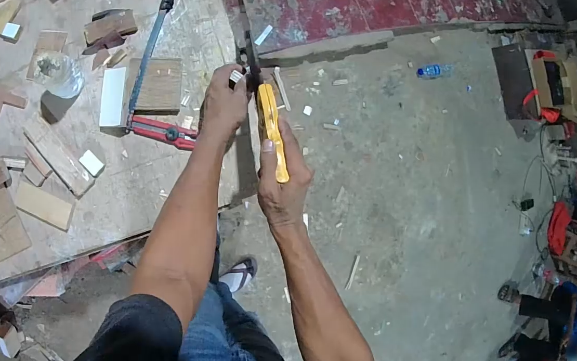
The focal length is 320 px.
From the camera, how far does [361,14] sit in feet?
4.016

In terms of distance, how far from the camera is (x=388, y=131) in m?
1.453

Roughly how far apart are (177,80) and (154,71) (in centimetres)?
4.5

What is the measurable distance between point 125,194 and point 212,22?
1.157ft

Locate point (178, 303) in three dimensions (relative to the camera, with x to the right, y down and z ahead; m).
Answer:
(-0.100, 0.114, 0.270)

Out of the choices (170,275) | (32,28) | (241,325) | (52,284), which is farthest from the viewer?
(241,325)

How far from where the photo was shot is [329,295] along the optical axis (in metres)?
0.400

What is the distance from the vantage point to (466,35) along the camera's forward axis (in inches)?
57.50

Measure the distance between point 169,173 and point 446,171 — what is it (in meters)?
1.500

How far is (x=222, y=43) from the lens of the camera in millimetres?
539

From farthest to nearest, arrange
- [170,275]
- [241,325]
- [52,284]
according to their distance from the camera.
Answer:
[241,325] > [52,284] > [170,275]

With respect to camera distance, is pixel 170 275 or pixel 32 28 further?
pixel 32 28

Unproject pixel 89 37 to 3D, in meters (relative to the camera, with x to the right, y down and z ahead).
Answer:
(-0.347, -0.269, 0.455)

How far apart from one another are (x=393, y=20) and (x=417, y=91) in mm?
373

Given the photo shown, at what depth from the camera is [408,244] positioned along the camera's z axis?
5.034 feet

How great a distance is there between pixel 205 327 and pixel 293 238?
37.8cm

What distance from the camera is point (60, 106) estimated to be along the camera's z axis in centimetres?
45.9

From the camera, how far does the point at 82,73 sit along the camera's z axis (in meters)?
0.464

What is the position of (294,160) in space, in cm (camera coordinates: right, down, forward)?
(0.8, -2.5, 41.2)

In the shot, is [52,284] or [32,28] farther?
[52,284]

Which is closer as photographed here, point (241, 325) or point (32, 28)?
point (32, 28)

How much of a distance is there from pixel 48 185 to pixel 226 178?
0.339m

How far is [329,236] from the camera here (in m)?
1.408
